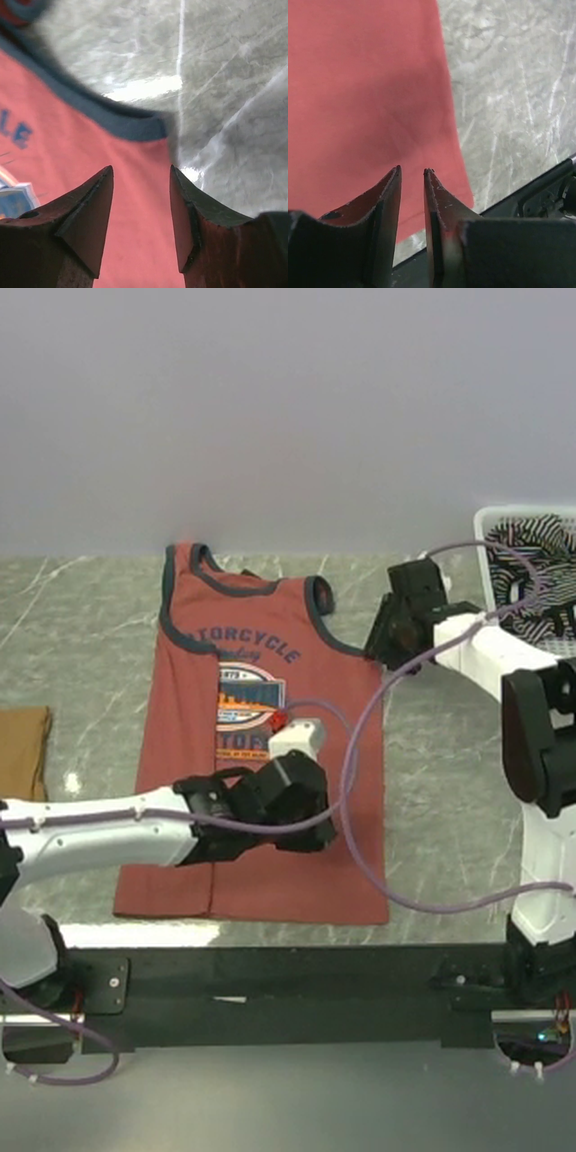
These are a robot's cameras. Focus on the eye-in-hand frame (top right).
closest to lens, the spot at (476, 136) or the spot at (360, 22):
the spot at (360, 22)
nearest pick (the spot at (406, 220), the spot at (527, 96)):
the spot at (406, 220)
point-to-point distance the spot at (397, 109)–the spot at (406, 220):
114 millimeters
farther target (the spot at (514, 181), the spot at (397, 109)):
the spot at (514, 181)
3D dist the spot at (527, 96) to the spot at (360, 22):
207 millimeters
